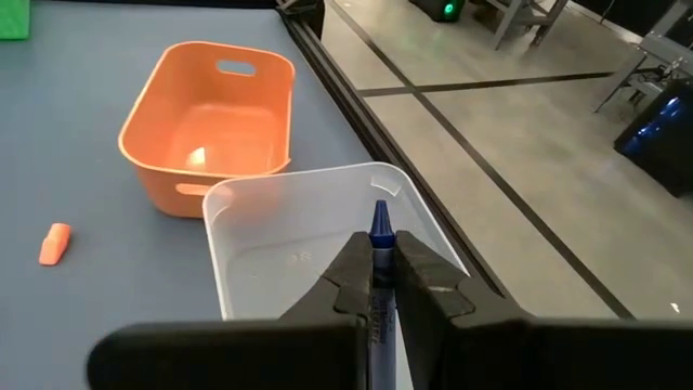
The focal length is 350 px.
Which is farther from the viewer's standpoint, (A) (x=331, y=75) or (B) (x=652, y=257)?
(B) (x=652, y=257)

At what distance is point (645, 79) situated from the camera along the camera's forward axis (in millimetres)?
2364

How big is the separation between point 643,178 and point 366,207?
8.036ft

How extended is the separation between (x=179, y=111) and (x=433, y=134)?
67.95 inches

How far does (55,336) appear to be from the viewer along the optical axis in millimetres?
185

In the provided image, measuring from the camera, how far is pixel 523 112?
2.266m

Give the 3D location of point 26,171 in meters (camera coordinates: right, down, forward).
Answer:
(-0.225, -0.017, 0.248)

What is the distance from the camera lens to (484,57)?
107.49 inches

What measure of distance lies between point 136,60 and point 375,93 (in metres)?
1.770

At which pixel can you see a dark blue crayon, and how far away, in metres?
[380, 226], 0.106 metres

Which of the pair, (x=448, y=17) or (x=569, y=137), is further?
(x=448, y=17)

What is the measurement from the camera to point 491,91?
2381 mm

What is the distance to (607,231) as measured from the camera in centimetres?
164.4

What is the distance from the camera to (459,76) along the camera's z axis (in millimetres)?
2438

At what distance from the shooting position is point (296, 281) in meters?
0.232

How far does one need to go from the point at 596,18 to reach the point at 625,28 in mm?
439

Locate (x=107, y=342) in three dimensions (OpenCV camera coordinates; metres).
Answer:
(-0.024, 0.015, 0.035)

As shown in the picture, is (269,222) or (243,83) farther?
(243,83)
